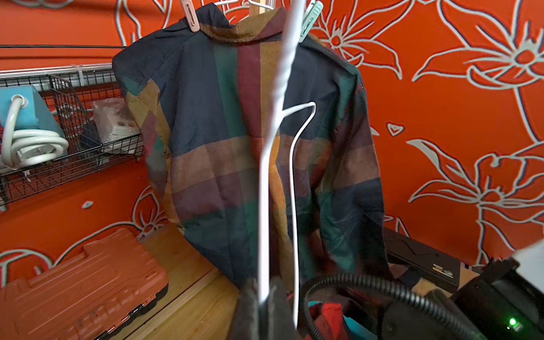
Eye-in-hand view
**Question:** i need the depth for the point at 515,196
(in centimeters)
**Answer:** I'd say 61.4 cm.

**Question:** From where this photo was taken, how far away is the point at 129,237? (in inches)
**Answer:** The camera is 22.8 in from the point at 129,237.

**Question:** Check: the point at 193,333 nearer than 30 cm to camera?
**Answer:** no

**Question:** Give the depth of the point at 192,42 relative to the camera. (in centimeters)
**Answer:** Approximately 35.2 cm.

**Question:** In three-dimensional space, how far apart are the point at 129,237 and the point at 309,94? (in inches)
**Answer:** My estimate is 19.0 in.

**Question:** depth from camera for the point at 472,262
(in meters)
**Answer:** Roughly 0.715 m.

